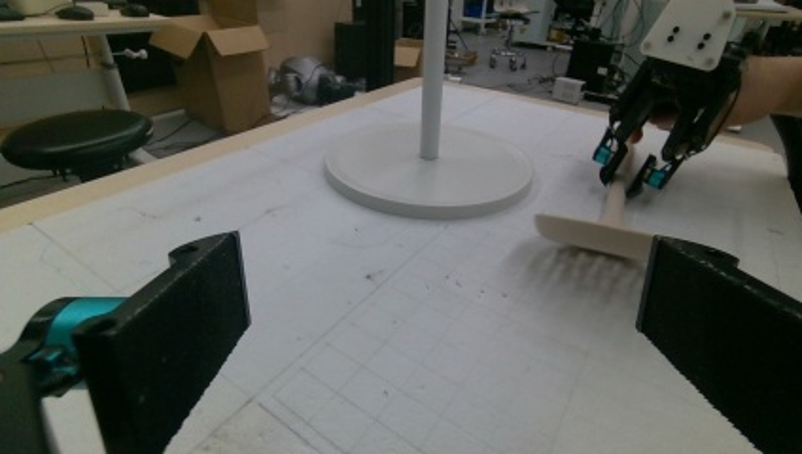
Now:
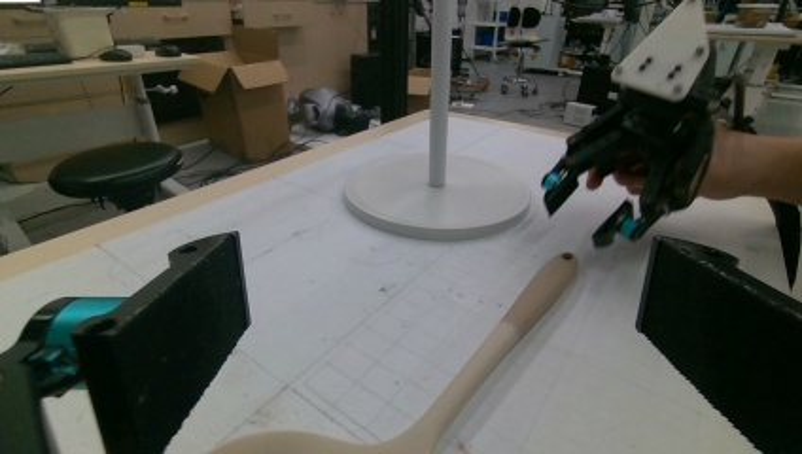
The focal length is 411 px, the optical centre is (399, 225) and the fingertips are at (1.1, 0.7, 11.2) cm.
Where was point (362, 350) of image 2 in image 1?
[344, 352]
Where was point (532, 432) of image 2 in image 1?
out of view
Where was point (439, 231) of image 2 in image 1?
[433, 209]
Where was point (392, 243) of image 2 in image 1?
[379, 222]
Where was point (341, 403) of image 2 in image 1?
[318, 421]
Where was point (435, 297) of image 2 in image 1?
[430, 286]
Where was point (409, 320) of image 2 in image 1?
[400, 314]
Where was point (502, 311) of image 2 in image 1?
[507, 302]
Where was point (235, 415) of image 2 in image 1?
[184, 439]
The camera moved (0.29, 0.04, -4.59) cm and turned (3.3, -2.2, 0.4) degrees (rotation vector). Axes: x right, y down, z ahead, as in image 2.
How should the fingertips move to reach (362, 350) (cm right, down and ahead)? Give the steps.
Same point in image 1: (344, 352)
Lens distortion: small
Without the rotation = (344, 352) rotated by (-3.3, 2.2, -0.4) degrees = (360, 378)
Shift in y = 378 − 350 = 28 px
Pixels from centre = 378 − 225 = 153 px
Depth = (focal length × move down − pixels from centre × move ahead) ÷ shift = (411 × 0.04 − 153 × (-4.59)) ÷ 28 = (16.44 − (-702.27)) ÷ 28 = 718.71 ÷ 28 = 25.7 cm
Right of the camera = (x − centre x) × depth ÷ focal length = (362 − 399) × 25.7 ÷ 411 = -2.3 cm
Down from the camera = (y − centre y) × depth ÷ focal length = (350 − 225) × 25.7 ÷ 411 = 7.8 cm
From the fingertips = (right, down, depth) − fingertips = (-2.3, 7.8, 25.7) − (1.1, 0.7, 11.2) = (-3.4, 7.1, 14.5) cm
Would closing now pinch that exact spot? no
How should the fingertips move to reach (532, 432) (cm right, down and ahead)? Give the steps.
Same point in image 1: out of view, so can't triangulate
Estimated depth ≈ 21.3 cm
Right of the camera = (x − centre x) × depth ÷ focal length = (532 − 399) × 21.3 ÷ 411 = 6.9 cm
Down from the camera = (y − centre y) × depth ÷ focal length = (432 − 225) × 21.3 ÷ 411 = 10.7 cm
From the fingertips = (right, down, depth) − fingertips = (6.9, 10.7, 21.3) − (1.1, 0.7, 11.2) = (5.8, 10.0, 10.1) cm
Would closing now pinch that exact spot? no
